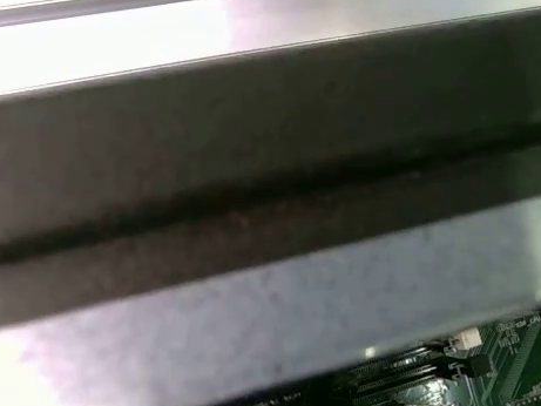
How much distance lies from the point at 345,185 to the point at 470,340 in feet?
0.510

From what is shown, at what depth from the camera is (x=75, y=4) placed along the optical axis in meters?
0.209

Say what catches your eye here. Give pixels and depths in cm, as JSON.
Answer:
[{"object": "case wall", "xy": [301, 170], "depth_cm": 2.6}]

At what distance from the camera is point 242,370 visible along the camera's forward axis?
0.083 ft

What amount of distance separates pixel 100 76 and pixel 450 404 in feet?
0.627

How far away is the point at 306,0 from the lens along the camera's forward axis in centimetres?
21.9

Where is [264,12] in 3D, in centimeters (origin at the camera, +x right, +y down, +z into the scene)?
(-0.2, -8.7, 21.6)

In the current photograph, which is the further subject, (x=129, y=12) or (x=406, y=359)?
(x=129, y=12)

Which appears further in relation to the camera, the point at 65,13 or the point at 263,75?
the point at 65,13

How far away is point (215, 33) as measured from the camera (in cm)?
21.1

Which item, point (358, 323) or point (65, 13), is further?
point (65, 13)

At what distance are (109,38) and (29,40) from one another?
32 millimetres

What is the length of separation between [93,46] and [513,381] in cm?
22.1

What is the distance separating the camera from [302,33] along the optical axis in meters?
0.214

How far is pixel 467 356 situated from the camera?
0.532 ft

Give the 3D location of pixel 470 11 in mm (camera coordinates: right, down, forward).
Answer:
(97, -94, 224)

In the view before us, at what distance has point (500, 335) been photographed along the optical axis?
0.582ft

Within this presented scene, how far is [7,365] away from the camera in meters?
0.025
